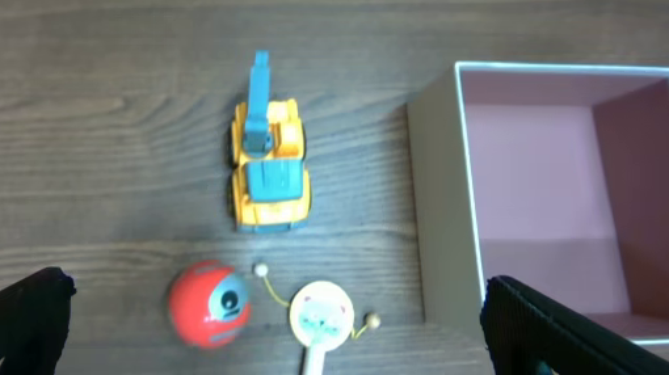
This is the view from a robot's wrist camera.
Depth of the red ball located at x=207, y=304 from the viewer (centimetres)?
That's 28.0 centimetres.
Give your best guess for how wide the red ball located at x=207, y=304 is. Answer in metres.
Around 0.053 metres across.
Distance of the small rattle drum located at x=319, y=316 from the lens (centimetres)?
Around 33.1 centimetres.
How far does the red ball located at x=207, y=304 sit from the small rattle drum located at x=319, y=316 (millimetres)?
Close to 98 millimetres.
